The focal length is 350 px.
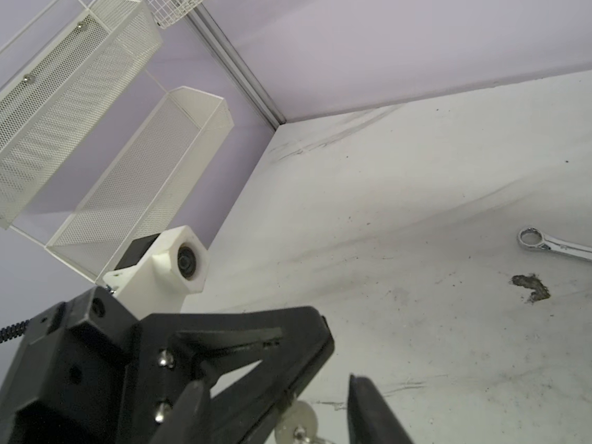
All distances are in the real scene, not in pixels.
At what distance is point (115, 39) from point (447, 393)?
0.536 metres

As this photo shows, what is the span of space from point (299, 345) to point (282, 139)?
2.172ft

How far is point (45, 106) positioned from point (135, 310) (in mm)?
345

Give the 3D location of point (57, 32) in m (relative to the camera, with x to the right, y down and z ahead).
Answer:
(-0.367, -0.273, 0.500)

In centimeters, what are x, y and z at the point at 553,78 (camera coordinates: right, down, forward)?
(32.1, -17.0, 44.9)

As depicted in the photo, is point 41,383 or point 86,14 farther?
point 86,14

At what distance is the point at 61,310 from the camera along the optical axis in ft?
0.441

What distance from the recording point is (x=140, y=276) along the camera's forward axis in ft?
0.621

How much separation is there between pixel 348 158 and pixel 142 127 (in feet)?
1.192

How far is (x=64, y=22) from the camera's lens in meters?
0.505

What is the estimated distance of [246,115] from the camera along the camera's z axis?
785 mm

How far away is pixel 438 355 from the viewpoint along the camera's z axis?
0.356 metres

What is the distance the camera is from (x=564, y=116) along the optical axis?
41.4cm

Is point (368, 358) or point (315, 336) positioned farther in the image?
point (368, 358)

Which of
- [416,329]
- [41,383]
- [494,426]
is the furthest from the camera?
[416,329]

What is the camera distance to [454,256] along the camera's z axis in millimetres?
398

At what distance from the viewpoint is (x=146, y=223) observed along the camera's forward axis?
1.623ft

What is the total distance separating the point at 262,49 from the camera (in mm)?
686

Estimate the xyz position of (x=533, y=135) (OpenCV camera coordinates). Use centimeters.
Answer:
(27.6, -9.6, 42.2)

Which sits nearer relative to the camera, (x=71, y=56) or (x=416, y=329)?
(x=416, y=329)

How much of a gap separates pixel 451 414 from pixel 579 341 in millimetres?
116

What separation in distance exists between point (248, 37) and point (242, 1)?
2.77 inches

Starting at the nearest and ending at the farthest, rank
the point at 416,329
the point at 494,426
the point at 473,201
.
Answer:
1. the point at 494,426
2. the point at 416,329
3. the point at 473,201
